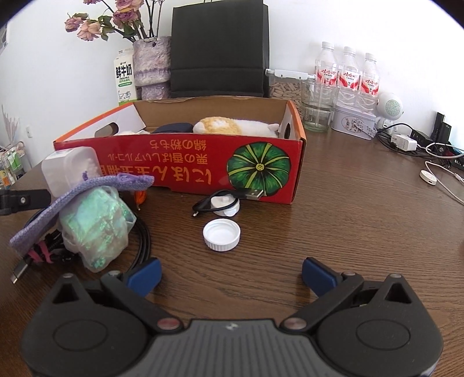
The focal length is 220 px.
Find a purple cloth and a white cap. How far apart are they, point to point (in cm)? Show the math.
Purple cloth: pixel (131, 179), depth: about 16.7 cm
White cap: pixel (221, 233), depth: about 18.2 cm
Difference across the image: about 8.8 cm
Depth difference = 18.2 - 16.7 = 1.5 cm
Distance = sqrt(difference across the image^2 + depth difference^2) = sqrt(8.8^2 + 1.5^2) = 8.9 cm
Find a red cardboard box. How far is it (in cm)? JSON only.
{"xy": [184, 162], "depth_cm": 21.0}
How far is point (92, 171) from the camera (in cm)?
21.5
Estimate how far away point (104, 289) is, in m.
0.072
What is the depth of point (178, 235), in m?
0.187
